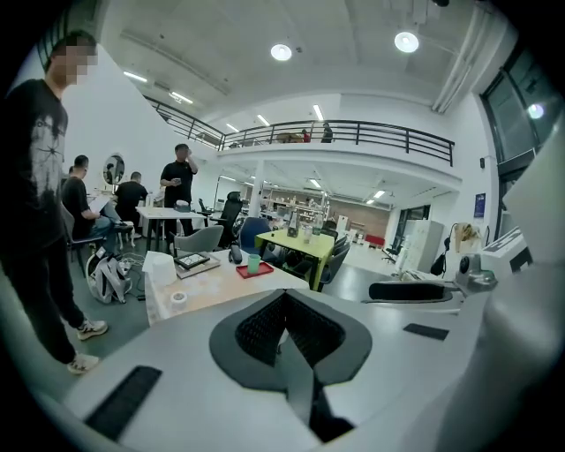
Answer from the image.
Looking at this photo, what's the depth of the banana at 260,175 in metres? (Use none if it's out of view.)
none
For this image, determine the depth of the cup at 253,262. Report lengths in metres. (Use none if it's out of view.)
~0.65m.
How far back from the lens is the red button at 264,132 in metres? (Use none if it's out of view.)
none
How much farther away does point 309,160 sit than point 340,277 in metres?
~0.42m.
please estimate depth for point 223,238
Report lengths in metres.
~1.82m.
